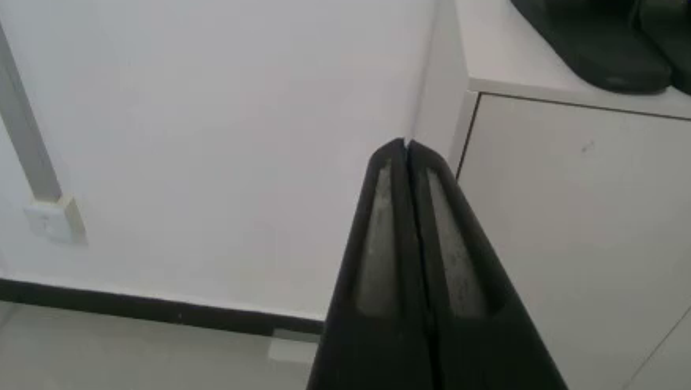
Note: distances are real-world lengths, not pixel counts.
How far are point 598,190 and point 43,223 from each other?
88.1 centimetres

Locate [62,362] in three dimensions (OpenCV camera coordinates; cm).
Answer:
(-55.4, 32.6, 100.6)

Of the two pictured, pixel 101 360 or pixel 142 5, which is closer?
pixel 142 5

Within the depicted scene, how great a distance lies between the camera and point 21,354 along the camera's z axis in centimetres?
100.8

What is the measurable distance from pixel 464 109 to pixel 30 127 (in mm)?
713

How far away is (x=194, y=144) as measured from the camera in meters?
0.788

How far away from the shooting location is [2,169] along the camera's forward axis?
855 mm

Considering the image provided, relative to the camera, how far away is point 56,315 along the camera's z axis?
106.4cm

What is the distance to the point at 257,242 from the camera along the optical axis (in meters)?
0.917

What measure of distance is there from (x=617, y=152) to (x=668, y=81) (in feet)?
0.202

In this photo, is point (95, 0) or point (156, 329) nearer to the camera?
point (95, 0)

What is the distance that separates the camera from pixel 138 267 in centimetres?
99.0

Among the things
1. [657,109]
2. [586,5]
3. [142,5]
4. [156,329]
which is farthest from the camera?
[156,329]

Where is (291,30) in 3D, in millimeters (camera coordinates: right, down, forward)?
(-73, -215, 659)

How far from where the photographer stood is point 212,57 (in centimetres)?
69.3

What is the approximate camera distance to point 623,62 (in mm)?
360

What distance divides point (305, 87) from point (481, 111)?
0.389 metres

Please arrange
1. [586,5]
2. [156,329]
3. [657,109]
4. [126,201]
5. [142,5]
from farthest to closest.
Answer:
[156,329]
[126,201]
[142,5]
[586,5]
[657,109]

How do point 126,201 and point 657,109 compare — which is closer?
point 657,109

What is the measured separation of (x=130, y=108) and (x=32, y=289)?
53.5cm

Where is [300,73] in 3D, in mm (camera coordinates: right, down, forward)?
(-64, -168, 696)

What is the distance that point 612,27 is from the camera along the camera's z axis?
1.334 ft

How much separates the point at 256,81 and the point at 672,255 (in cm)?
54.1
